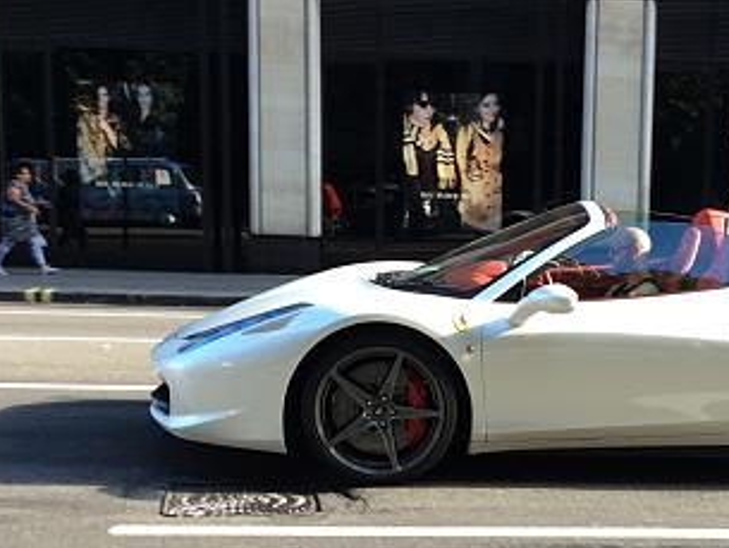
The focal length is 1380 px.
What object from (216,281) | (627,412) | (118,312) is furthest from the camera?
(216,281)

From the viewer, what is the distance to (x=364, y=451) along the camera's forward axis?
6523mm

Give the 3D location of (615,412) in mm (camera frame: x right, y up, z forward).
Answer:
(1177, -649, 6377)

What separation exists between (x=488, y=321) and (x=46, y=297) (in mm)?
11150

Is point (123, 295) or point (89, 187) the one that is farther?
point (89, 187)

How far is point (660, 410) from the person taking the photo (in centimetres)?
635

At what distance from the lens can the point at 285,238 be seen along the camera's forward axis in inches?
773

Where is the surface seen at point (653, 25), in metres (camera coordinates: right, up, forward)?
(4.02, 3.45, 19.12)

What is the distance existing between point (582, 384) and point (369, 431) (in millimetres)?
1031

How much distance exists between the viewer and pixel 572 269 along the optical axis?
6678mm

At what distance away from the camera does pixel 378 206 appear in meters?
19.7

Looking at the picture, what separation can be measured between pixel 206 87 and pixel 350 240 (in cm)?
289

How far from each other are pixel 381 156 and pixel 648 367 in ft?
44.6

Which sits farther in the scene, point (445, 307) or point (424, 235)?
point (424, 235)

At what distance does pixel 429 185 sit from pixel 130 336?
8.06 meters

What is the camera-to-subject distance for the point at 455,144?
1971 centimetres

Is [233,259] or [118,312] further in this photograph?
[233,259]

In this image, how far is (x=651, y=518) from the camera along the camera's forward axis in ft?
19.6

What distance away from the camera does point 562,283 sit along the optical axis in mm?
6620

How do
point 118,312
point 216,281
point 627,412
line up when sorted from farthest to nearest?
1. point 216,281
2. point 118,312
3. point 627,412

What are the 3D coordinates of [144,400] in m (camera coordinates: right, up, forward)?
(-1.38, -0.80, 8.82)

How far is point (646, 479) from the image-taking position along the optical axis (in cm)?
669

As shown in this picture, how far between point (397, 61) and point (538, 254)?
13328mm
